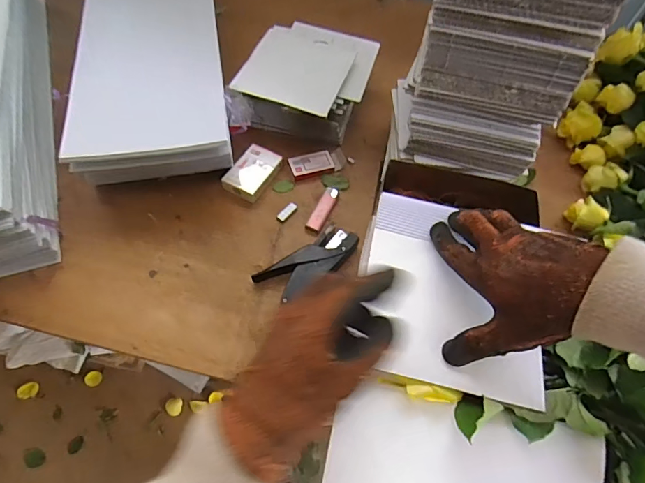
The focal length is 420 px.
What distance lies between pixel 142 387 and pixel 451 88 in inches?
47.24

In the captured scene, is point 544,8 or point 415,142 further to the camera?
point 415,142

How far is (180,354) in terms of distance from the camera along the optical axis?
515mm

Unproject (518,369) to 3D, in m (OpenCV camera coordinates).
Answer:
(0.160, 0.105, 0.340)

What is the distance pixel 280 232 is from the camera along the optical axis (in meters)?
0.610

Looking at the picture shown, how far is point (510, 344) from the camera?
0.306 metres

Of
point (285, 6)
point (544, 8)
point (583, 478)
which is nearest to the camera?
point (583, 478)

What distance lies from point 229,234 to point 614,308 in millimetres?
478

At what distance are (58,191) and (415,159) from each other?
52.9 centimetres

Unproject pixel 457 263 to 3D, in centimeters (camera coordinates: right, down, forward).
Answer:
(11.2, 1.8, 34.6)

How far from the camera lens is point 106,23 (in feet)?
2.224

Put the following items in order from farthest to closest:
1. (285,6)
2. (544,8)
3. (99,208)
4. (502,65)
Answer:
1. (285,6)
2. (99,208)
3. (502,65)
4. (544,8)

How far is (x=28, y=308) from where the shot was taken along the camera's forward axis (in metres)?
0.528

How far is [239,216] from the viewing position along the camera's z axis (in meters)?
0.623

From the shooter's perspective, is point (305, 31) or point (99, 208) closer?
point (99, 208)

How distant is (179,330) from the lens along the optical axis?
530 mm

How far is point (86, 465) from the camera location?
3.825ft

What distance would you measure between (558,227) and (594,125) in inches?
8.36

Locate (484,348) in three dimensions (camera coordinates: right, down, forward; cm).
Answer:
(12.4, 8.2, 31.9)

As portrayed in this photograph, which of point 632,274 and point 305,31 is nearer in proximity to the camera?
point 632,274

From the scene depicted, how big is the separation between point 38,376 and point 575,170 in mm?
1507

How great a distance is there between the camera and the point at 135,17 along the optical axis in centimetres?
69.3

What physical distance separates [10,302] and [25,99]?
0.300 metres
